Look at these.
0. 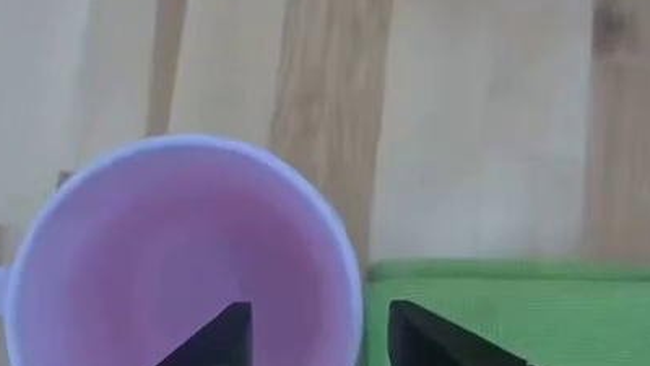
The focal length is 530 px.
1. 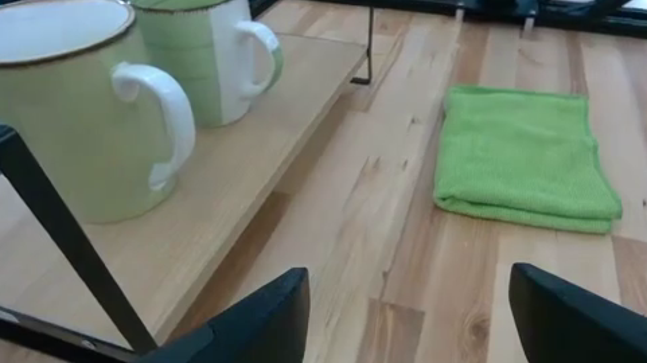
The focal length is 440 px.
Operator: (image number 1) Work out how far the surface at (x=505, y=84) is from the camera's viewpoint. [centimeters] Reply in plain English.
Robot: That's 53.2 centimetres.
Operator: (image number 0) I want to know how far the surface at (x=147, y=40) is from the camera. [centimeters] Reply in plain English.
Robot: That's 23.3 centimetres.
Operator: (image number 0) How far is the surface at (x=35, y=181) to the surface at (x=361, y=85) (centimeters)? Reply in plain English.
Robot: About 14.6 centimetres apart.
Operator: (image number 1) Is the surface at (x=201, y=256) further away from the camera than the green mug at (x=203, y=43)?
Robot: no
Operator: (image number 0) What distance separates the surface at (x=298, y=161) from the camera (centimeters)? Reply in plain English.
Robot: About 22.7 centimetres from the camera.
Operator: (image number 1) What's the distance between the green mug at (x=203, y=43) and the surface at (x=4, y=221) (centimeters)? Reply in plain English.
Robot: Approximately 18.3 centimetres.
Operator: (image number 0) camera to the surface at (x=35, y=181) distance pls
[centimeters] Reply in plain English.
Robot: 21.5 centimetres from the camera.
